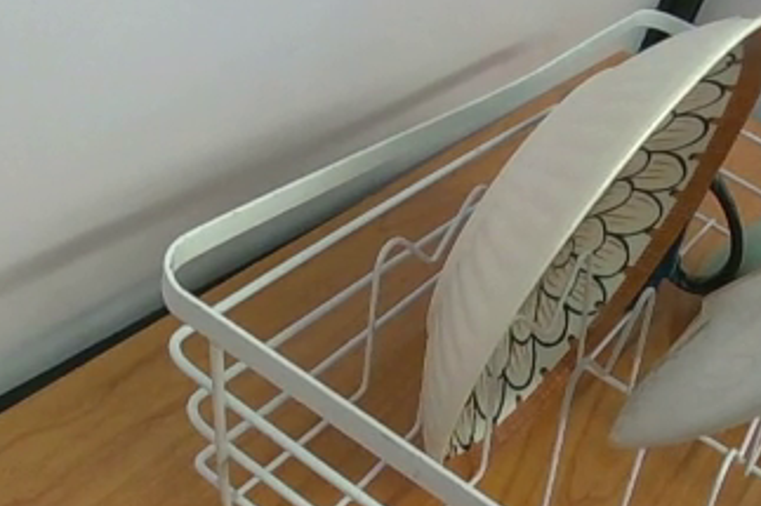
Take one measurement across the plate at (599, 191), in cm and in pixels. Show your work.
Physical size: about 15.6 cm
Edge pixels: (422, 433), (722, 22)
Size in the image = sqrt((722 - 422)^2 + (433 - 22)^2) = 509 px
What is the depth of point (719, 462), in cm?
44.9
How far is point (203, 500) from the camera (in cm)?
35.0
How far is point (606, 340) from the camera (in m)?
0.454
